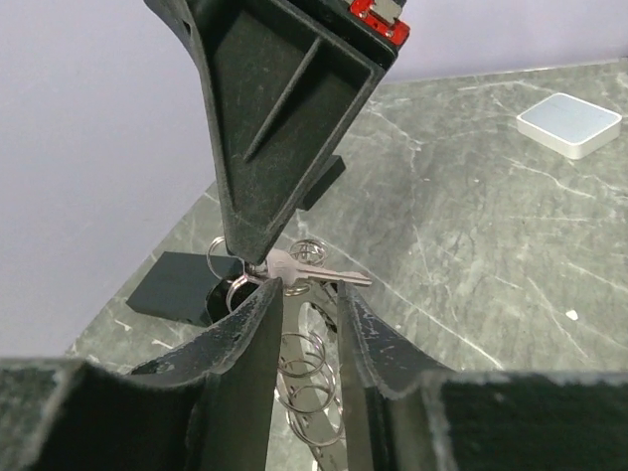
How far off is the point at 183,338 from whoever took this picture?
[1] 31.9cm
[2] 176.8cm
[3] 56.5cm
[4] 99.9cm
3
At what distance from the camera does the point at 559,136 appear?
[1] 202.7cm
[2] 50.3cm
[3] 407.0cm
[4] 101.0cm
2
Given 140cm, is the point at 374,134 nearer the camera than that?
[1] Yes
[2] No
1
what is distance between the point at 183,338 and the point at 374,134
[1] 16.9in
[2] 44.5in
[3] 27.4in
1
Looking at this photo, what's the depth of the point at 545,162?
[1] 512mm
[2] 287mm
1
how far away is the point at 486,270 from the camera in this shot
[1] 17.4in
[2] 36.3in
1
